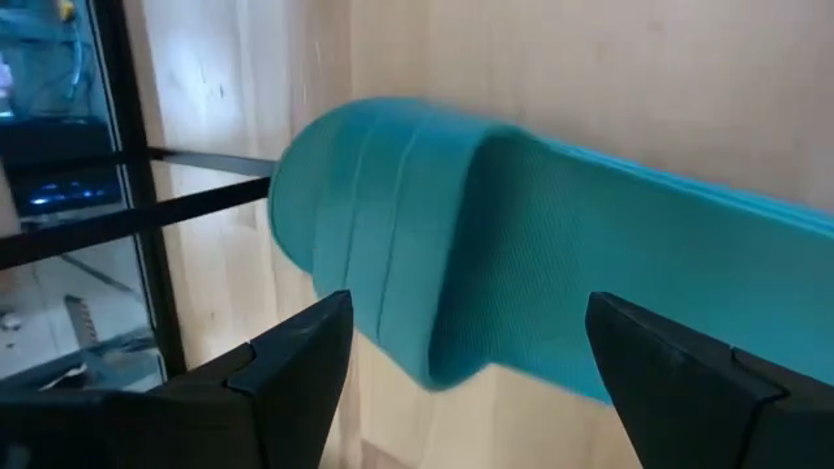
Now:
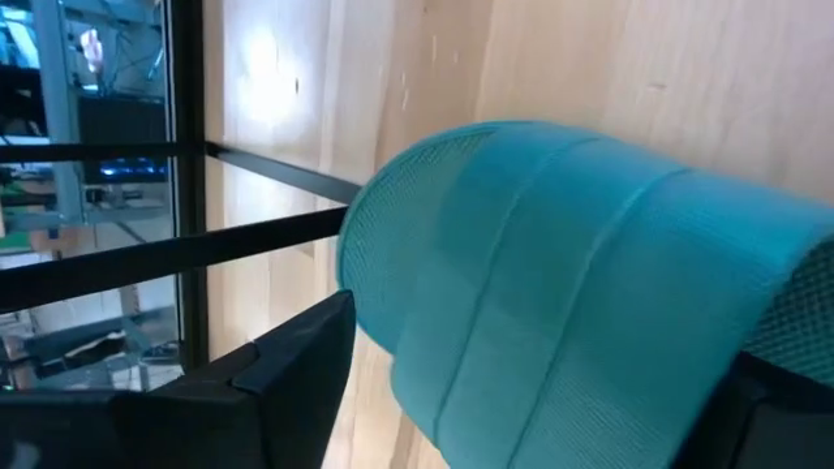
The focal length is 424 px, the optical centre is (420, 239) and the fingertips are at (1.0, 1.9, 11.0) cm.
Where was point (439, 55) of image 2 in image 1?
[322, 57]
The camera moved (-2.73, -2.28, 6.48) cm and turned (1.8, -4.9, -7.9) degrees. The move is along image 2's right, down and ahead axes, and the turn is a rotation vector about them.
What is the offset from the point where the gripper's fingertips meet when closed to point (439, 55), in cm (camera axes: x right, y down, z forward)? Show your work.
In image 1: (322, 57)
Lens distortion: small
Without the rotation = (322, 57) rotated by (-1.8, 4.9, 7.9) degrees = (385, 66)
Shift in x = 385 - 439 = -54 px
Pixels from centre = 385 - 420 = -35 px
Depth = (focal length × move right - pixels from centre × move ahead) / shift = (424 × (-2.73) - (-35) × 6.48) / (-54) = (-1157.52 - (-226.8)) / (-54) = -930.72 / (-54) = 17.2 cm
Right of the camera = (x - centre x) × depth / focal length = (439 - 420) × 17.2 / 424 = 0.8 cm
Down from the camera = (y - centre y) × depth / focal length = (55 - 239) × 17.2 / 424 = -7.5 cm
Offset = (right, down, depth) - fingertips = (0.8, -7.5, 17.2) - (1.0, 1.9, 11.0) = (-0.2, -9.4, 6.2) cm
Between the fingers? no
